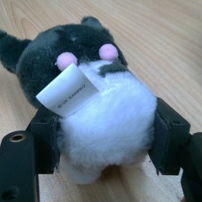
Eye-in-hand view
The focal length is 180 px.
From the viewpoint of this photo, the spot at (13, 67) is 10 cm away.
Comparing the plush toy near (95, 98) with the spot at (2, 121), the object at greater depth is the spot at (2, 121).
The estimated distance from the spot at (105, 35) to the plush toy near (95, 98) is 4 cm.
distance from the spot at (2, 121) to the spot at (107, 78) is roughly 10 cm
